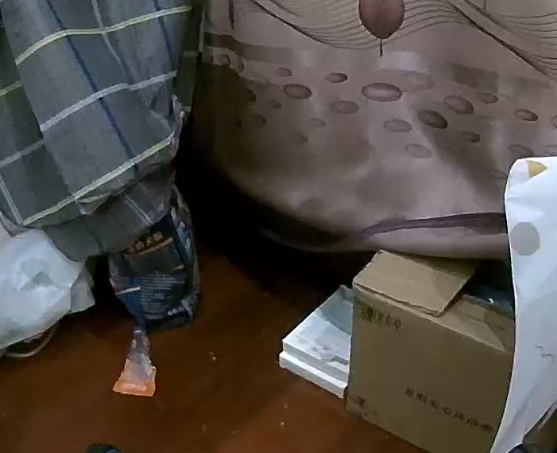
How much distance separates the camera from the point at (549, 122)?
(A) 0.49 metres
(B) 0.89 metres
(A)
Report the point-to-point distance between the point at (223, 3) and the point at (430, 328).
(A) 1.22 metres
(B) 0.60 metres
(B)
If you measured from the camera, would the point at (428, 423) or the point at (159, 390) be closer?
(A) the point at (159, 390)
(B) the point at (428, 423)
(B)
